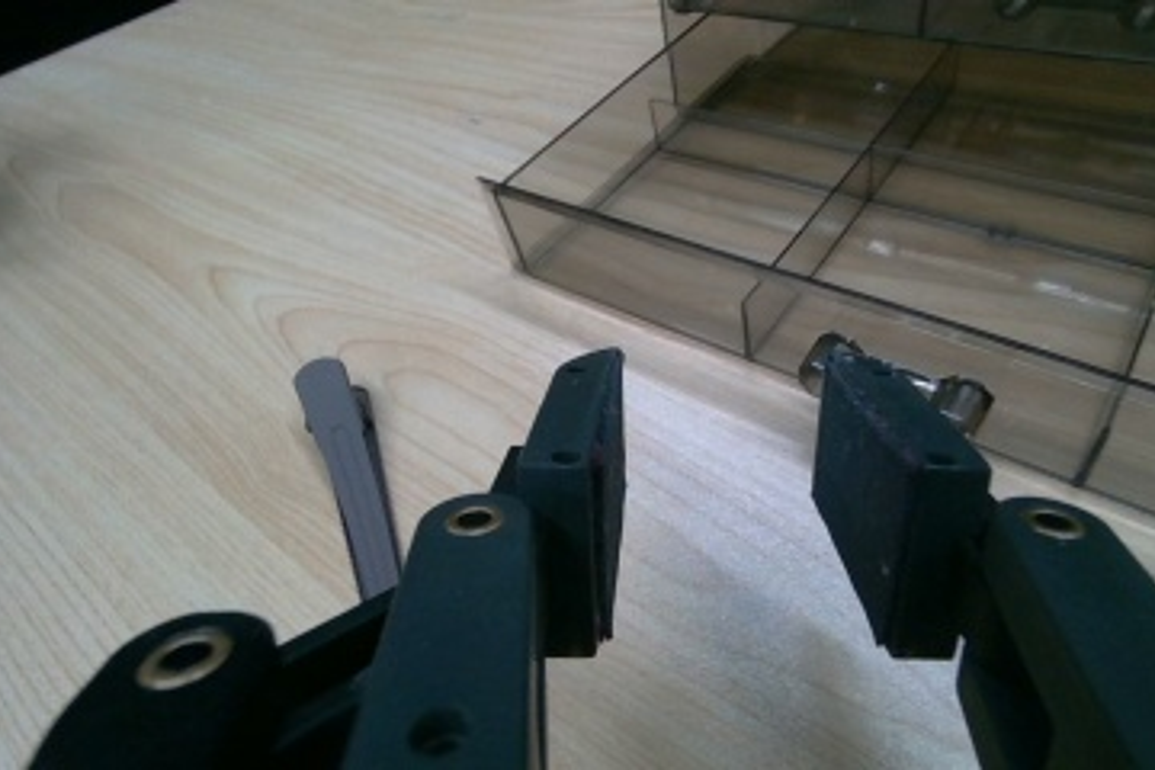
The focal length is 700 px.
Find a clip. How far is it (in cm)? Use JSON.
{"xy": [354, 473], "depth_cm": 15.7}
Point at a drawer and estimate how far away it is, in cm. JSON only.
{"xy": [980, 274], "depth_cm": 17.2}
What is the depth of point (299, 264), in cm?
22.2
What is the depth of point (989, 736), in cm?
6.5
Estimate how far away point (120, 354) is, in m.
0.205
